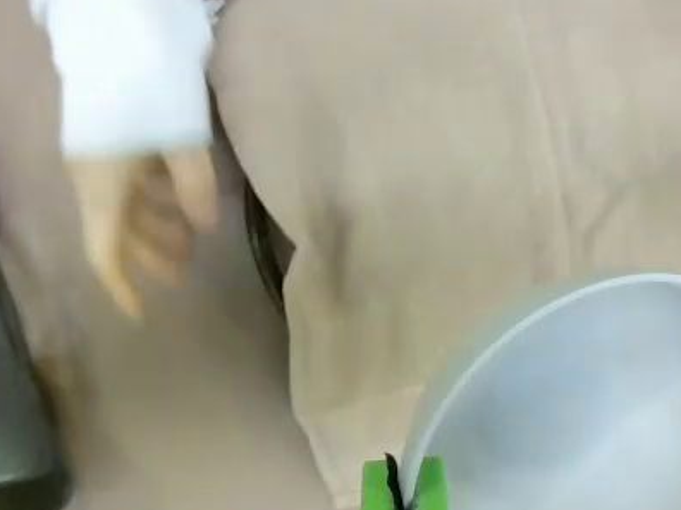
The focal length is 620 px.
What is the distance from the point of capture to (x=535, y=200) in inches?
15.62

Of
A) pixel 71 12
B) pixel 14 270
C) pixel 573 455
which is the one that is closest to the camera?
pixel 573 455

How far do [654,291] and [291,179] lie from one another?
0.252 metres

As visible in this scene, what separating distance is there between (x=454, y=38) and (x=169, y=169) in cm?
20.2

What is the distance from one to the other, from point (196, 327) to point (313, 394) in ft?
0.284

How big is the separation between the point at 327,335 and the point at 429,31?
206 millimetres

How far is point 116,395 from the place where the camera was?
386 millimetres

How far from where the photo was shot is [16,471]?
37.5 centimetres

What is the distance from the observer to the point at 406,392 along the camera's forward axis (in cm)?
40.3

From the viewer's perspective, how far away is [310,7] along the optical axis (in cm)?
36.1

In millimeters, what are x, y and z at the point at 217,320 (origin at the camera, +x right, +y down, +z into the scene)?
(-79, 41, 392)

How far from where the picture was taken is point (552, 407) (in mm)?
162

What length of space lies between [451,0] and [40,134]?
0.903ft

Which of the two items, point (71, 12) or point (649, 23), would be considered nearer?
point (71, 12)

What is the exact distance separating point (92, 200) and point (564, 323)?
0.774ft

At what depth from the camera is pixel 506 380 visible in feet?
0.509

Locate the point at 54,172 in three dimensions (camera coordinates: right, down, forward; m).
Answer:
(-0.177, -0.052, 0.356)

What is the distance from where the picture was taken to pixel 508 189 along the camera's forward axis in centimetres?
39.2

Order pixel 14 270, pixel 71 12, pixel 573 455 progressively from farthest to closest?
pixel 14 270
pixel 71 12
pixel 573 455

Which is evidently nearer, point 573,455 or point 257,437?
point 573,455

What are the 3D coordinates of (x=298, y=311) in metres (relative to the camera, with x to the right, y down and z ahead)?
(-0.027, 0.036, 0.391)

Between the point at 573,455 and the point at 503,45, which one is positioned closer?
the point at 573,455

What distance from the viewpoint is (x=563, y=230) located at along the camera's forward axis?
404mm
